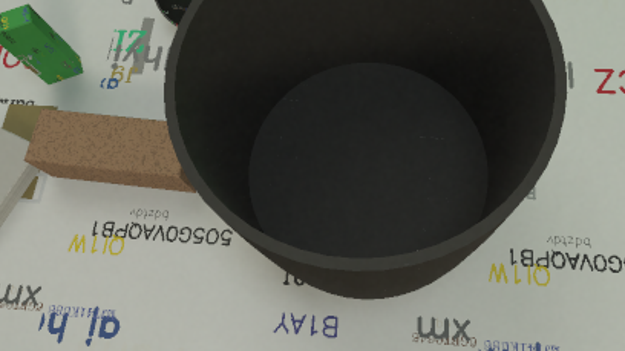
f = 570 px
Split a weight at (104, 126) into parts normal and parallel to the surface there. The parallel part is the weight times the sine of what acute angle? 0 deg
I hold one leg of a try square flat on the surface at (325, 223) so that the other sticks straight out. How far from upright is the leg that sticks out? 0 deg
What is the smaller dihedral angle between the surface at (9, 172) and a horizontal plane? 1 deg
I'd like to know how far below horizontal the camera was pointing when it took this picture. 72 deg
